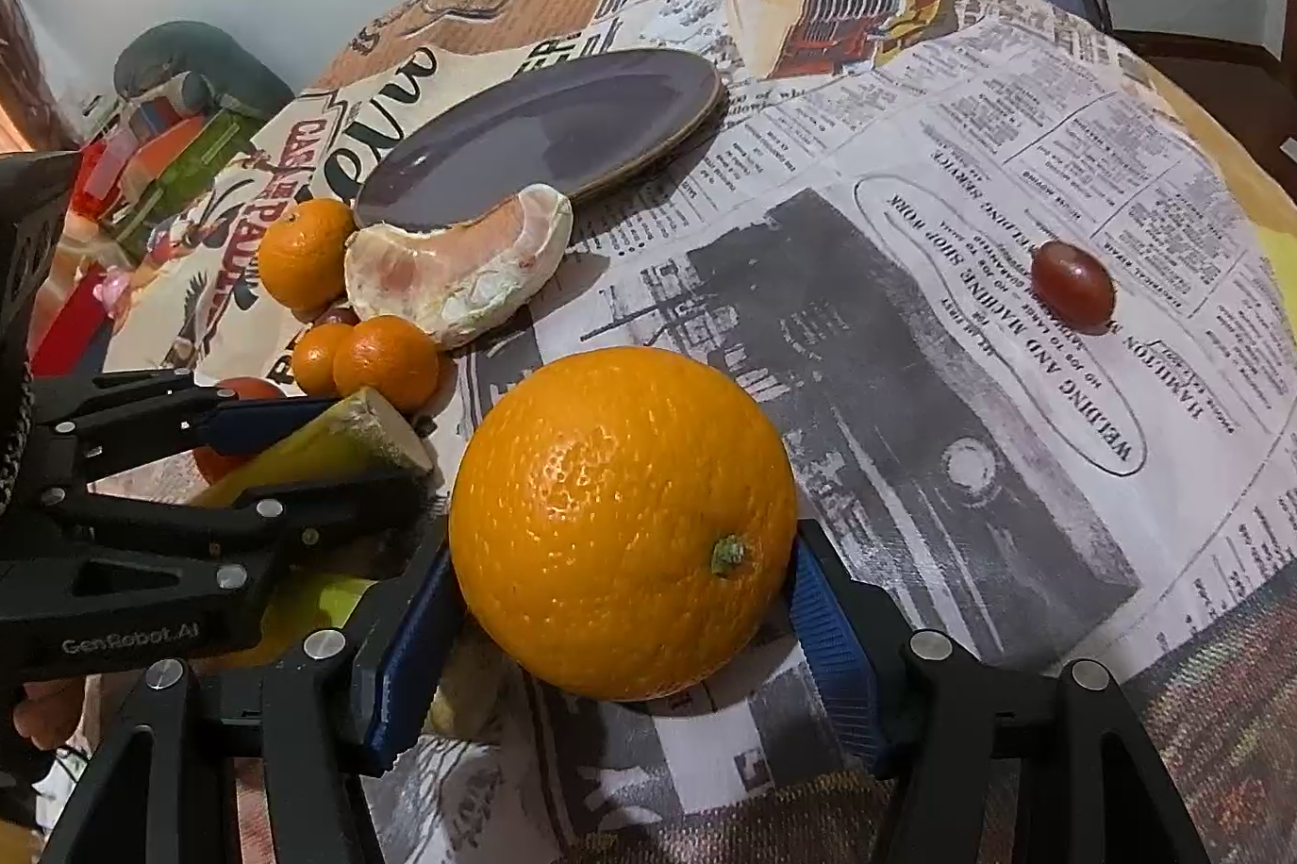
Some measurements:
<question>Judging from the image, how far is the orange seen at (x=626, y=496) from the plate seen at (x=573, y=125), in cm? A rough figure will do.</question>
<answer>approx. 25 cm</answer>
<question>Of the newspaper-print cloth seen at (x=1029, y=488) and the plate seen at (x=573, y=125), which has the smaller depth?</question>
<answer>the newspaper-print cloth</answer>
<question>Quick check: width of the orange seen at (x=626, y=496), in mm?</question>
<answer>approx. 59 mm</answer>
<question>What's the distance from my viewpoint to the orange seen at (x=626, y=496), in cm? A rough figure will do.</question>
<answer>approx. 8 cm</answer>
